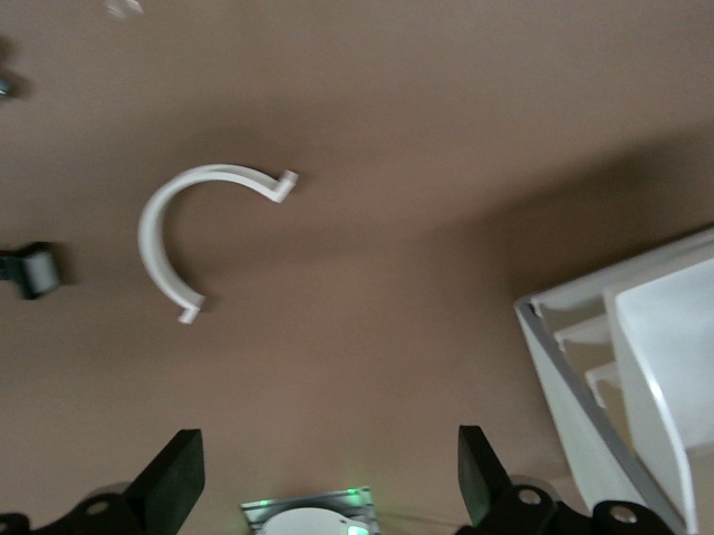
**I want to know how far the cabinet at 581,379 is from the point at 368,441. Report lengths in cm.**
31.6 cm

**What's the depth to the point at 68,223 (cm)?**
41.9 cm

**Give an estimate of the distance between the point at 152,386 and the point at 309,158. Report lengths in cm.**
34.1 cm

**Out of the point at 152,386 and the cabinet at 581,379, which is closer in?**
the cabinet at 581,379

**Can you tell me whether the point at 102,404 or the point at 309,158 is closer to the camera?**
the point at 309,158

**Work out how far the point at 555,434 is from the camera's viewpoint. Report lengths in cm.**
59.7 cm

